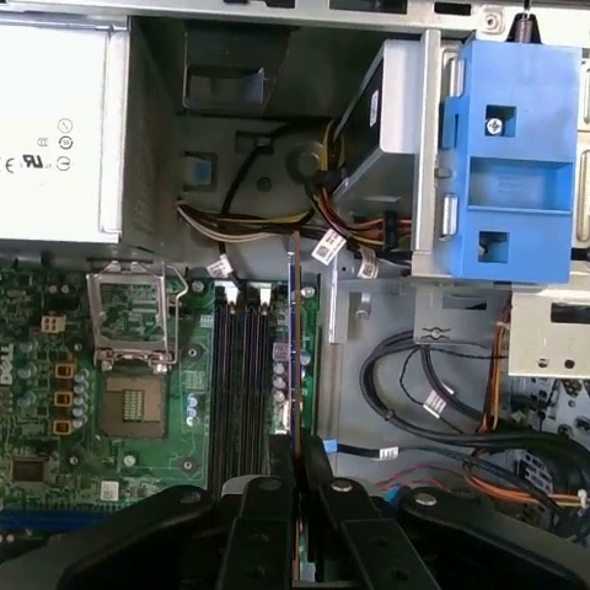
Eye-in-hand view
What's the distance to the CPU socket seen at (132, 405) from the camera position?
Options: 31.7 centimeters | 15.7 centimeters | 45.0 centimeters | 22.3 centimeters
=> 31.7 centimeters
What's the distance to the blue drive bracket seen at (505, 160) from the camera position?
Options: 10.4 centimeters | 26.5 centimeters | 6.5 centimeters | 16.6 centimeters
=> 16.6 centimeters
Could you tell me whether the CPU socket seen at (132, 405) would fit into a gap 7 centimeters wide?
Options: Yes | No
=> Yes
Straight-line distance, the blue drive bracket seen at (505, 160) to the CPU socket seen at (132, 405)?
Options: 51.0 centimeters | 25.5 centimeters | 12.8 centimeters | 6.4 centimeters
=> 25.5 centimeters
